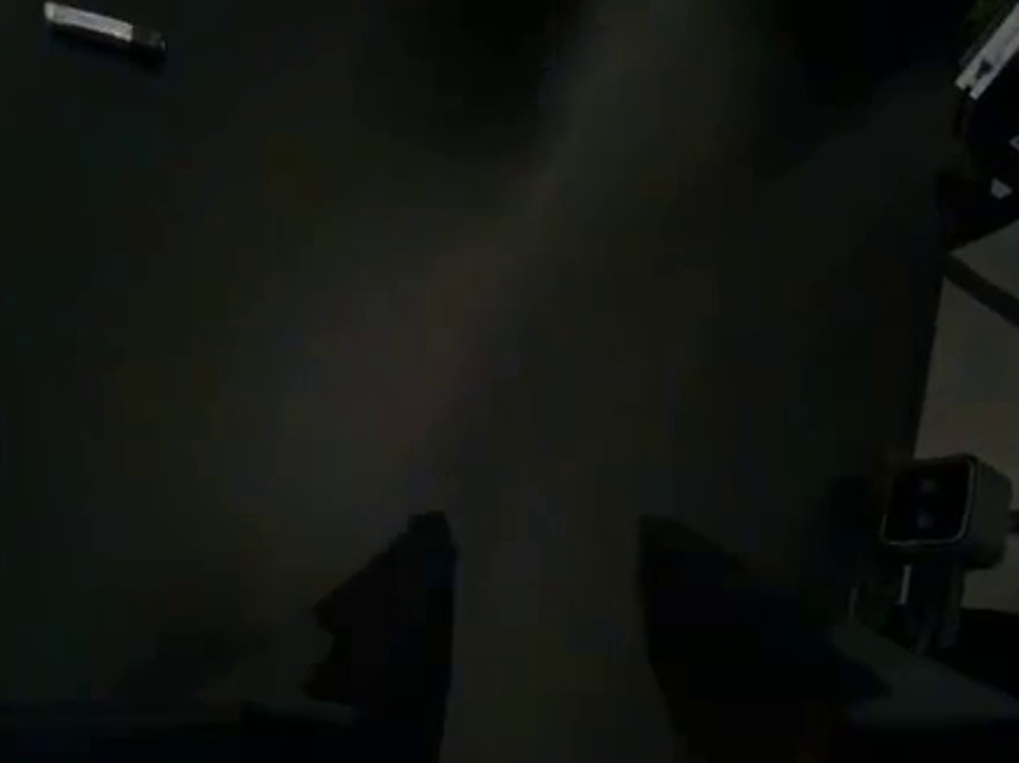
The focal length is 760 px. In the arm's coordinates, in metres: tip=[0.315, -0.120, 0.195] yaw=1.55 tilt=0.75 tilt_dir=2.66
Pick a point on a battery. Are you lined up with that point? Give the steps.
Battery: pixel (108, 36)
Spot straight below the gripper: (300, 616)
Error right in the image ~ -0.095 m
Error up in the image ~ 0.224 m
Image right, in the arm's axes = (cos(yaw), sin(yaw)) = (cos(1.55), sin(1.55)) = (0.021, 1.000)
Image up, in the arm's axes = (-sin(yaw), cos(yaw)) = (-1.000, 0.021)
Move = error right * image right + error up * image up = -0.095 * (0.021, 1.000) + 0.224 * (-1.000, 0.021) = (-0.226, -0.090) m
New position = tip + move = (0.315, -0.120) + (-0.226, -0.090) = (0.089, -0.210) m
Length of the move = sqrt((-0.226)**2 + (-0.090)**2) = 0.243 m
Lined up (within 0.02 m)? 0.243 >= 0.02, so no
